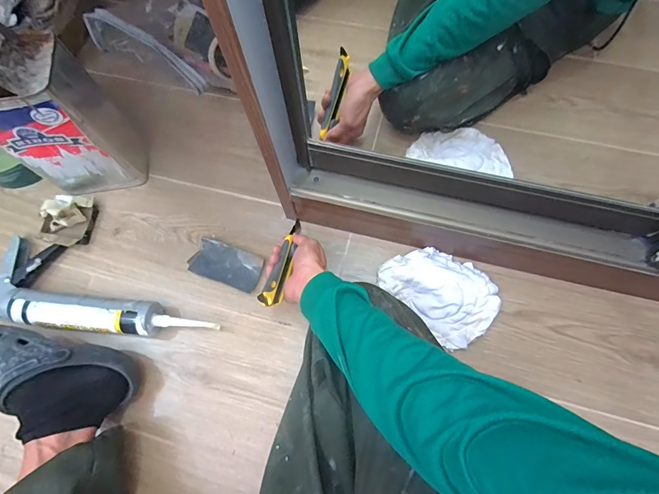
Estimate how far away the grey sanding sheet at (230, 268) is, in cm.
60.8
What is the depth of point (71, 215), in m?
0.617
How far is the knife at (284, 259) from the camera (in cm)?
55.0
